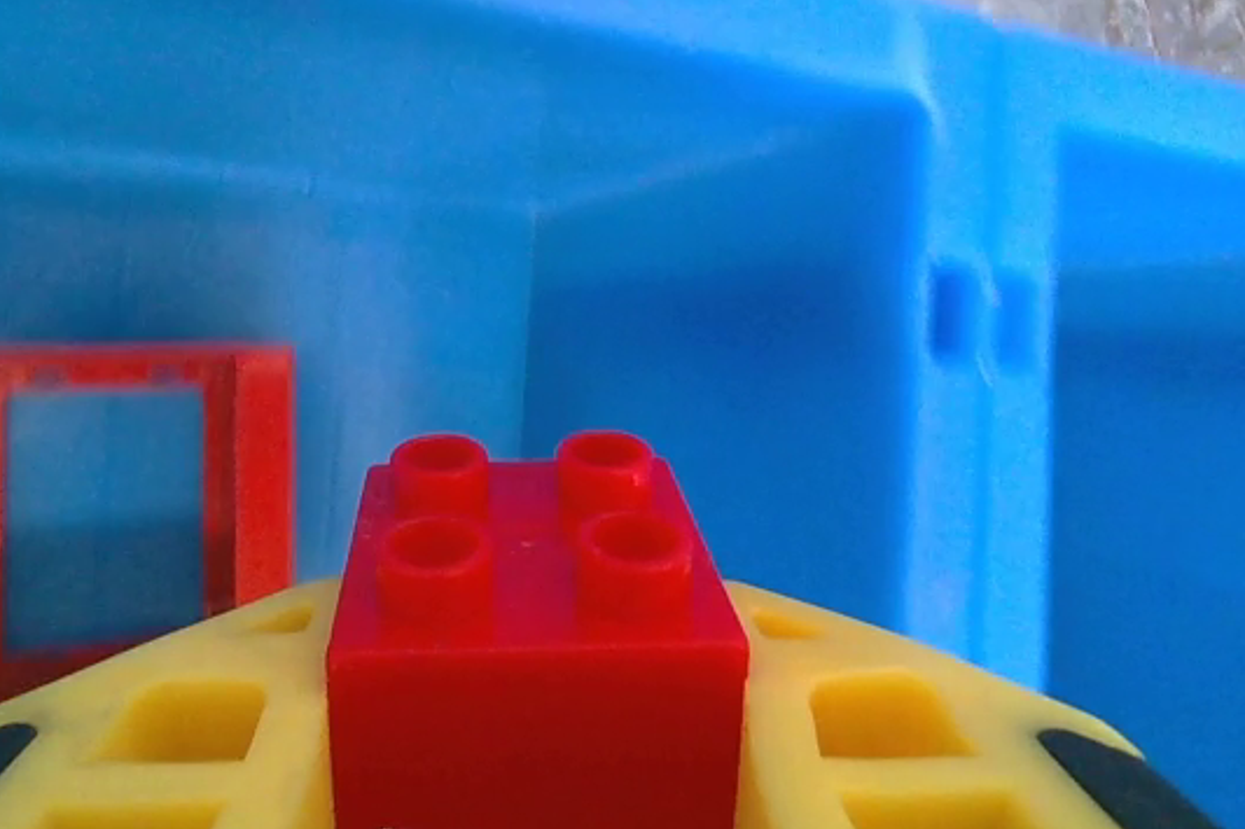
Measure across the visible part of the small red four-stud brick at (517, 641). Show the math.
Actual span: about 3.1 cm
Opposite edges: (330, 641), (746, 641)
Apparent span = 746 - 330 = 416 px
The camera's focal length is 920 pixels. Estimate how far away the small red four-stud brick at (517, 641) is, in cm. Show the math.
Distance from the camera = focal length * actual span / apparent span = 920 * 3.1 / 416 = 6.9 cm
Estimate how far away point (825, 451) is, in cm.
11.9
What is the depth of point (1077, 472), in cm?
24.5
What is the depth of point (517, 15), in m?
0.092
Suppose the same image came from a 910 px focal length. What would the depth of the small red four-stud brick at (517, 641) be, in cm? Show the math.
Distance from the camera = focal length * actual span / apparent span = 910 * 3.1 / 416 = 6.8 cm
